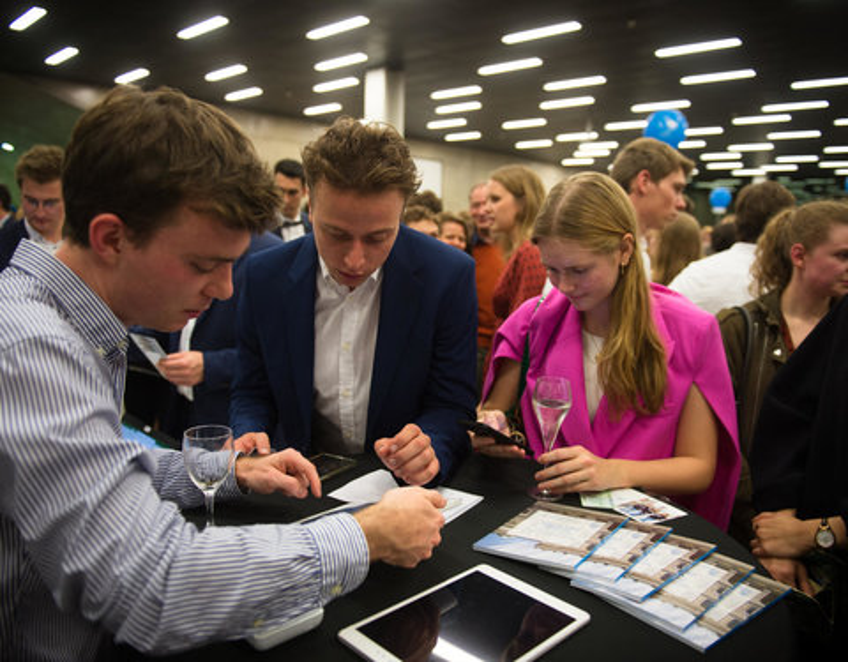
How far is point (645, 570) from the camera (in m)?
1.148
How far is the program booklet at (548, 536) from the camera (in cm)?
128.3
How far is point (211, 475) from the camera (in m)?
1.255
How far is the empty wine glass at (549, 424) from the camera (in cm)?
168.1
